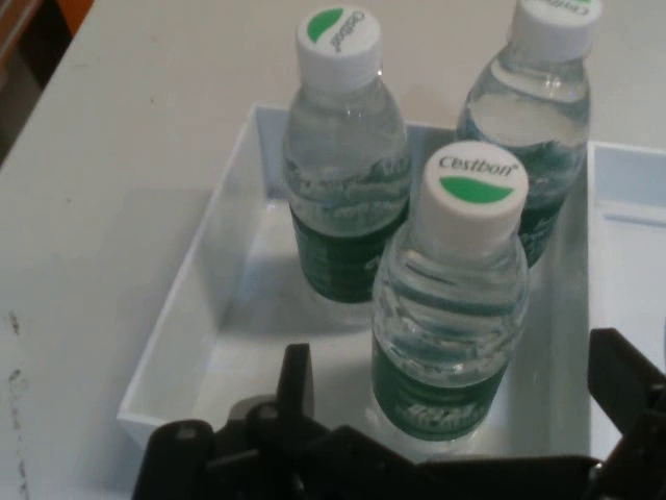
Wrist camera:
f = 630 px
check: width of the bottle @ 447,314 < 1.6 in? -> No.
How far into the scene is the bottle @ 447,314, counting from the camera (inches)? Digits only. -> 8.5
